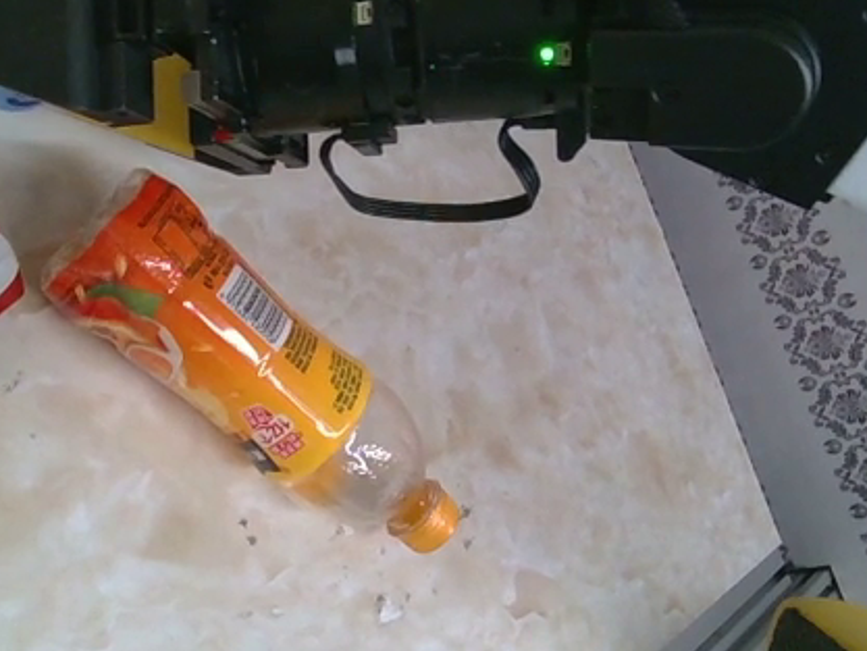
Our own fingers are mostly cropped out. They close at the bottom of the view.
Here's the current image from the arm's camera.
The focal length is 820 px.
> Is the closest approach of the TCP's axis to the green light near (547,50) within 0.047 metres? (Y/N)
N
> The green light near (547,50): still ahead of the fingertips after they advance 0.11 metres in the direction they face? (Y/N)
Y
